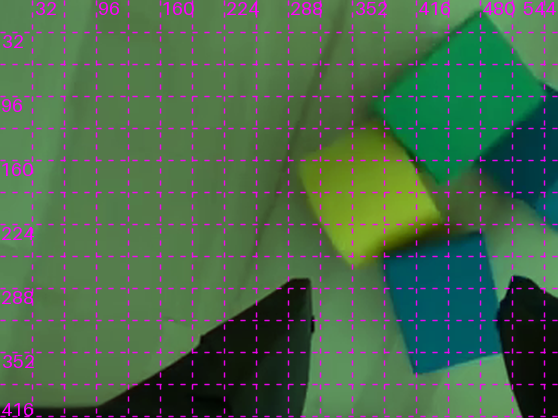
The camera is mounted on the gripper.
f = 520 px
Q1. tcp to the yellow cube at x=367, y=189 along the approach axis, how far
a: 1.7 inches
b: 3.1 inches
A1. a

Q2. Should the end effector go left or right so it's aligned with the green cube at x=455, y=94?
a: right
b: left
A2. a

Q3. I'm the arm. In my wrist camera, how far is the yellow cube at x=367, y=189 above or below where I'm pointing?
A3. up: 0.4 inches

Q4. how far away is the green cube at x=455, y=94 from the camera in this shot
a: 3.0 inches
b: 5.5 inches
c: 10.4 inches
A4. b

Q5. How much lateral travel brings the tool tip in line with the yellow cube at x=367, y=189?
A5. left: 0.3 inches

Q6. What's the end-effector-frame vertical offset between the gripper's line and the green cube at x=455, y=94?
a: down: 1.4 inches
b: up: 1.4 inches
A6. b

